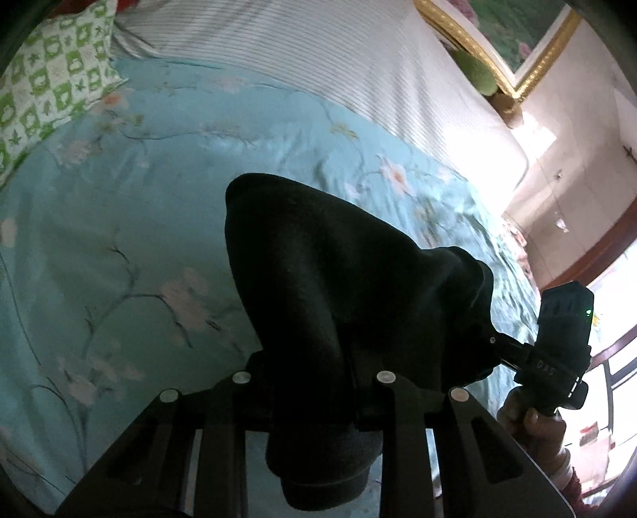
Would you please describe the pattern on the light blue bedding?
It has pale flowers on thin, dark branches.
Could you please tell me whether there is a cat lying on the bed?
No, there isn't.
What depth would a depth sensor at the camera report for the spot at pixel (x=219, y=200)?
0.251 metres
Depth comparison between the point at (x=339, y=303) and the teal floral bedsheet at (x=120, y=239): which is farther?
The teal floral bedsheet
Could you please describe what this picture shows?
A black gripper holds a dark piece of fabric above a bed, with a hand holding a black device at the right.
